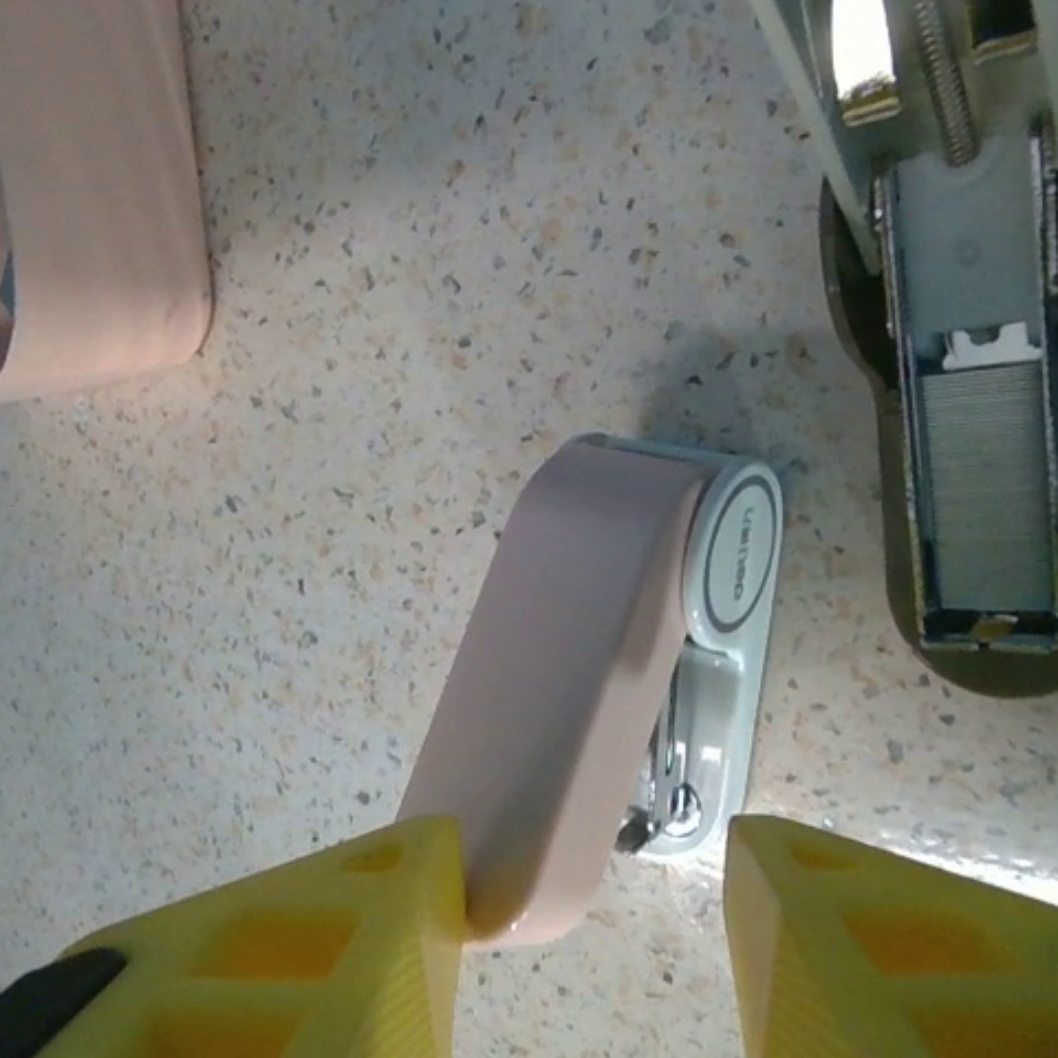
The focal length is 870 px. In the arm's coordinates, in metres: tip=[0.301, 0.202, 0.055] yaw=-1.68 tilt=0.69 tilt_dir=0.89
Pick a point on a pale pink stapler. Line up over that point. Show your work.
Pale pink stapler: pixel (578, 684)
Where the gripper would land: (635, 829)
Gap right in the image ≈ -0.006 m
Gap up in the image ≈ 0.016 m
Image right, in the arm's axes = (cos(yaw), sin(yaw)) = (cos(-1.68), sin(-1.68)) = (-0.109, -0.994)
Image up, in the arm's axes = (-sin(yaw), cos(yaw)) = (0.994, -0.109)
Move = gap right * image right + gap up * image up = -0.006 * (-0.109, -0.994) + 0.016 * (0.994, -0.109) = (0.017, 0.004) m
Goal = tip + move = (0.301, 0.202) + (0.017, 0.004) = (0.318, 0.206) m
Length of the move = sqrt(0.017^2 + 0.004^2) = 0.017 m
Lined up to begin with (within 0.02 m)? 0.017 < 0.02, so yes
